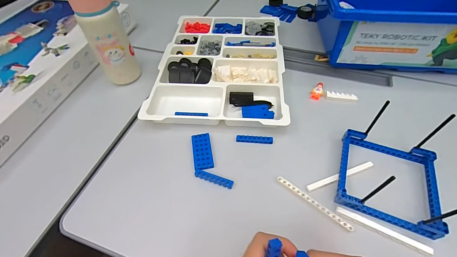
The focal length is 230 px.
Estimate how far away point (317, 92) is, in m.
0.47
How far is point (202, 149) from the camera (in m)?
0.39
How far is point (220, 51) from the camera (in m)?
0.50
